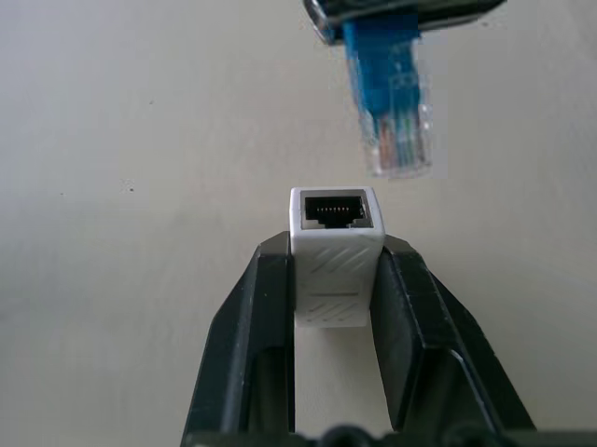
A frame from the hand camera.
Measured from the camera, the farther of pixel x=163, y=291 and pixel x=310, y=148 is pixel x=310, y=148.
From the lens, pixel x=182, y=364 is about 10 centimeters away.
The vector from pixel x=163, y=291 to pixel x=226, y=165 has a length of 5 centimeters.
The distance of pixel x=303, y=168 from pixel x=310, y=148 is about 1 centimeter.
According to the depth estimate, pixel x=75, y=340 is 11 centimeters from the camera.
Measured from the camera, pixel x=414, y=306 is 7 centimeters away.
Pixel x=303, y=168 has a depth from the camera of 13 centimeters.
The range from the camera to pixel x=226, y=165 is 13 centimeters.
